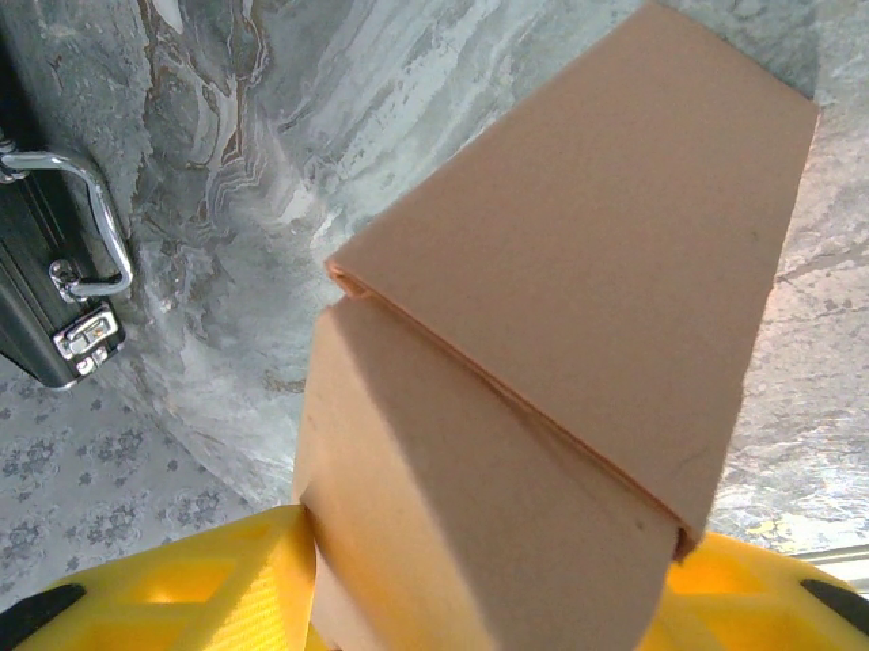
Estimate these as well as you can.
To look directly at the metal handle, should a person facing the camera head-on turn right or left? Answer: Right.
Would cropping away the right half of this picture keep the metal handle in view? Answer: Yes.
